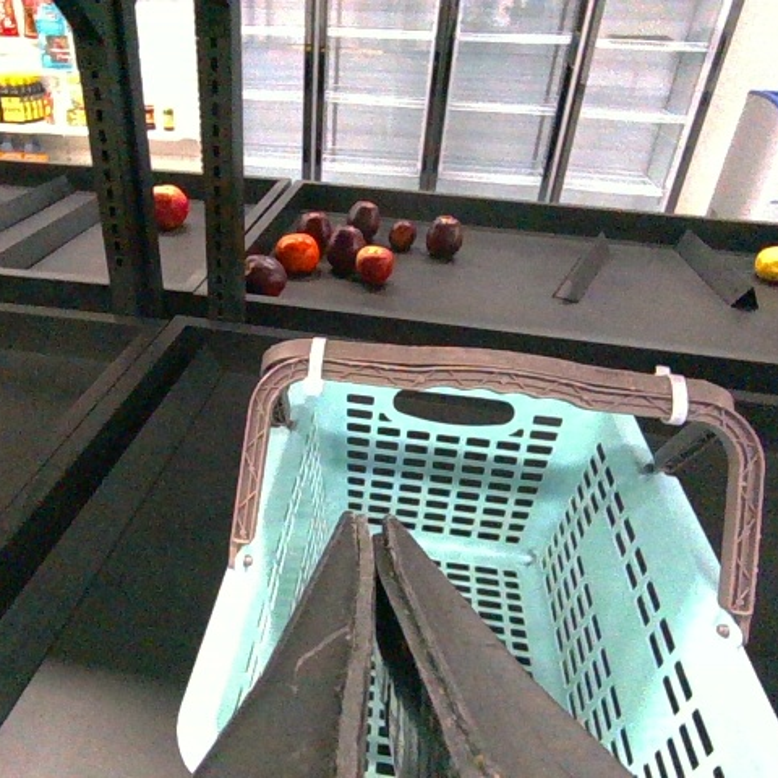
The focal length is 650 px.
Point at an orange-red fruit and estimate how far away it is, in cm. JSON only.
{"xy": [297, 252], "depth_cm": 122.9}
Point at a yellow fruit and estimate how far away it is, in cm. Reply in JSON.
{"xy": [775, 263], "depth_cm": 126.8}
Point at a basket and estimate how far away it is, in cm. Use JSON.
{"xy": [538, 501], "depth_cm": 59.9}
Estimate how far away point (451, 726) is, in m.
0.061
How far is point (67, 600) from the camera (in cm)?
57.5
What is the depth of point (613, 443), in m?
0.509
